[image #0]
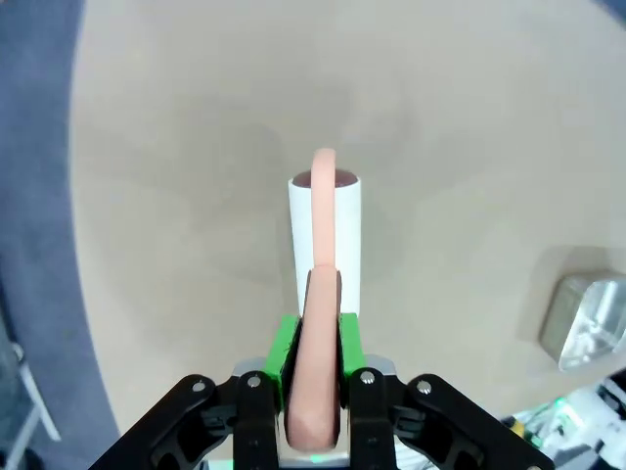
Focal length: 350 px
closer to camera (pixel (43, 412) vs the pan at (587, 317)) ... the pan at (587, 317)
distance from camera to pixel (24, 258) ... 37 inches
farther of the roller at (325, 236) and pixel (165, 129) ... pixel (165, 129)
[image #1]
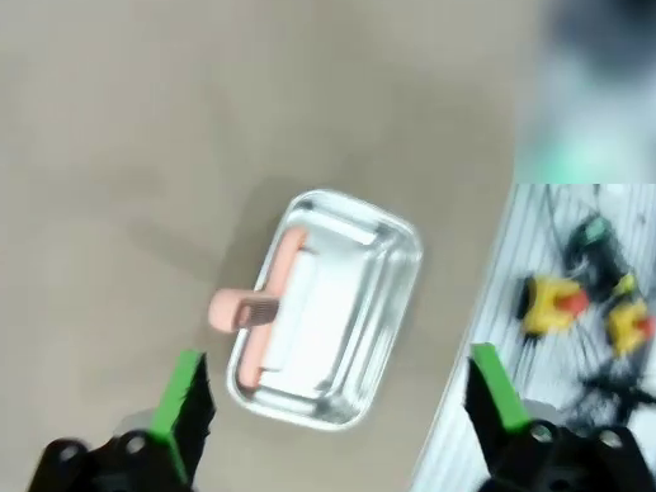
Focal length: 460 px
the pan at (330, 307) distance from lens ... 17 inches
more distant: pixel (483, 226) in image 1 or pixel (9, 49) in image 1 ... pixel (483, 226) in image 1
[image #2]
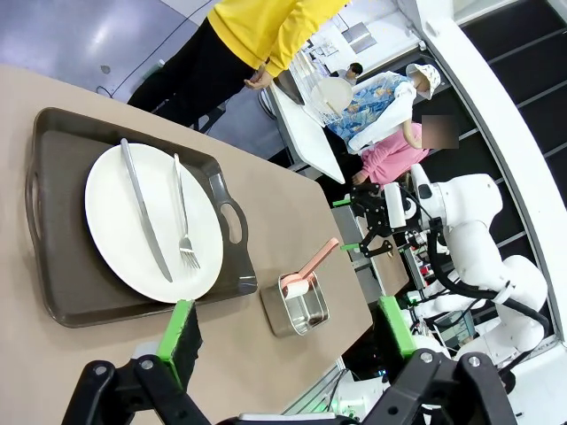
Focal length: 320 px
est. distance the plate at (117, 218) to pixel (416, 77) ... 80 inches
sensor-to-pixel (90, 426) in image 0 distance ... 46 inches
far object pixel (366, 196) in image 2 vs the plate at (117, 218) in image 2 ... pixel (366, 196) in image 2
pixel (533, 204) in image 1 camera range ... 27 inches
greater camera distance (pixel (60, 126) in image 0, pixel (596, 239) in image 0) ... pixel (60, 126) in image 0
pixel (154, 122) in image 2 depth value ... 22 inches
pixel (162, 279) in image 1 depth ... 15 inches
